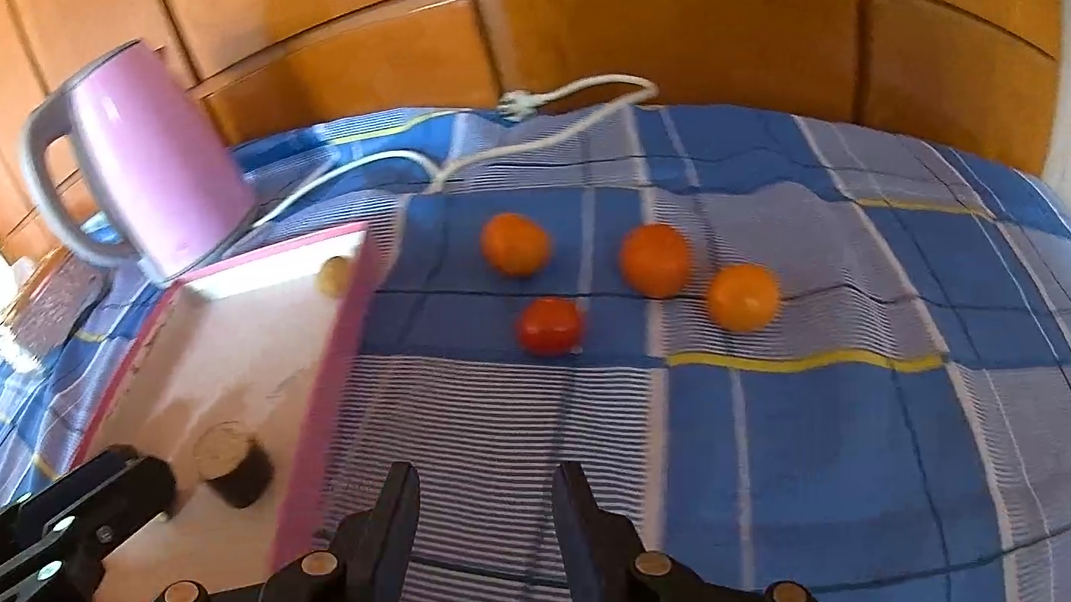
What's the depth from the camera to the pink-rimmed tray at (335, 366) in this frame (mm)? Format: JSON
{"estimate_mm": 224}
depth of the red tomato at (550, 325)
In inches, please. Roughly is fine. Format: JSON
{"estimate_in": 8}
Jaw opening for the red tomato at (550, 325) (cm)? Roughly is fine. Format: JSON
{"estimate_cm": 3}
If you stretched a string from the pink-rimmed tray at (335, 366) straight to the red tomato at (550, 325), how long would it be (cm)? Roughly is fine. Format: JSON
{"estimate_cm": 11}
